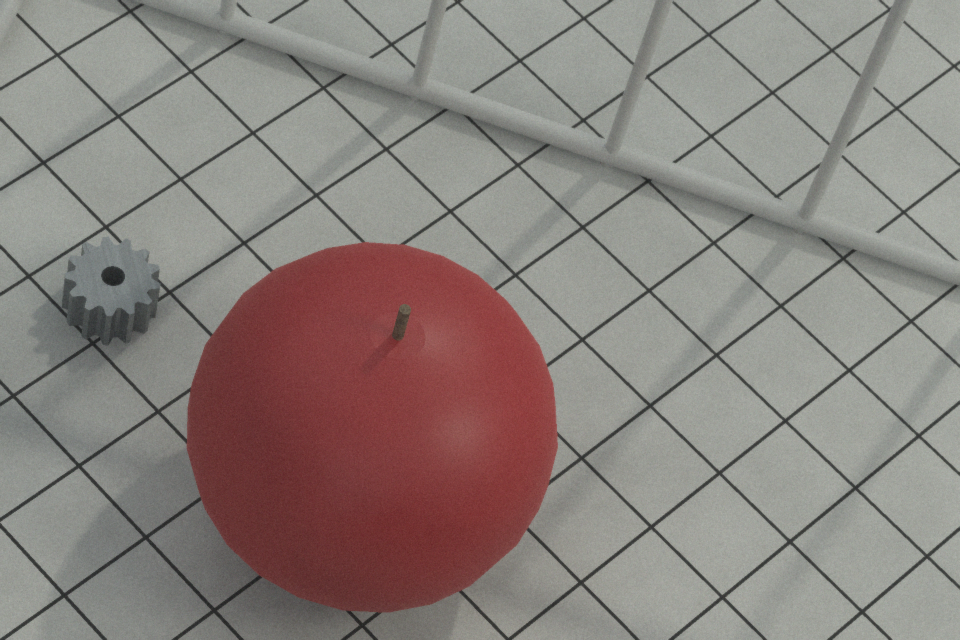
Q1. which is deeper the surface at (843, 105) or the surface at (407, 477)
A1. the surface at (843, 105)

Q2. Where along the depth axis is the surface at (377, 324), counting from the camera? Round it.
A2. 63 cm

Q3. Guess how far the surface at (810, 474) is from the lens. Round it.
A3. 72 cm

Q4. At what distance from the camera does the gear seen at (111, 290) appear? Round it.
A4. 70 cm

